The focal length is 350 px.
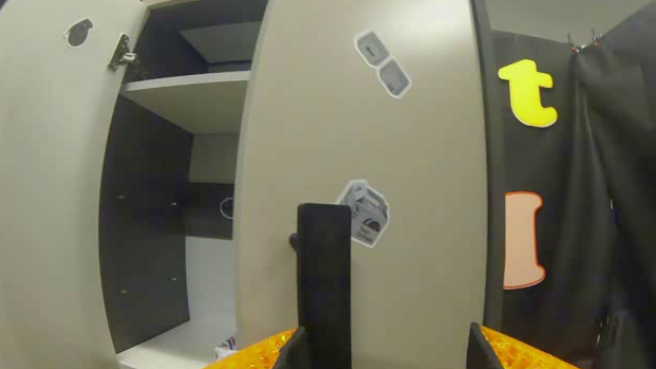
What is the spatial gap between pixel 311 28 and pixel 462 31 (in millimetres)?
198

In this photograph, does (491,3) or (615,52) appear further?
(491,3)

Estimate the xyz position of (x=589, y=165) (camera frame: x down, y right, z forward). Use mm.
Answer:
(-74, 824, 837)

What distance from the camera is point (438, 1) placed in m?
0.320

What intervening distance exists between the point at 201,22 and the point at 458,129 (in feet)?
1.590

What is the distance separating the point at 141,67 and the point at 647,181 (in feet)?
3.882

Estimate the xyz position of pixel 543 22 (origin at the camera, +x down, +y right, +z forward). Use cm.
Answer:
(-70.5, 77.0, 93.8)

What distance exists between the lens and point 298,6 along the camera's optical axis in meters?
0.237

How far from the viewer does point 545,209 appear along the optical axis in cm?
86.5

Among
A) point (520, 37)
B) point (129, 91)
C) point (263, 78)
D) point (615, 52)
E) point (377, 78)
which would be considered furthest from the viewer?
point (520, 37)

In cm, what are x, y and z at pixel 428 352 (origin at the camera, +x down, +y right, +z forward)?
(17.2, 8.4, 25.8)

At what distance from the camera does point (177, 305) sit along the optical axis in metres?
0.590

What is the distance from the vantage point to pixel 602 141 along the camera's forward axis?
0.799 meters

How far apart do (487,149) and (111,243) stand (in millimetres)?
519

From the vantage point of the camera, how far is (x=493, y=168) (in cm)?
31.1

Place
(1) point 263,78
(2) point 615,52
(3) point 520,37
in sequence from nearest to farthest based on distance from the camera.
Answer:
(1) point 263,78 < (2) point 615,52 < (3) point 520,37

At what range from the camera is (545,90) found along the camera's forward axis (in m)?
0.916

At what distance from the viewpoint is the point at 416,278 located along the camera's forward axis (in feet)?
0.864

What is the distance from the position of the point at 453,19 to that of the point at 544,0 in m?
1.104

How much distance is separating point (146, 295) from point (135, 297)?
1.27 inches

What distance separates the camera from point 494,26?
958 millimetres

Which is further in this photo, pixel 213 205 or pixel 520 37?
pixel 520 37

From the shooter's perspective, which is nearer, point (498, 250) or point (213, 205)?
point (498, 250)
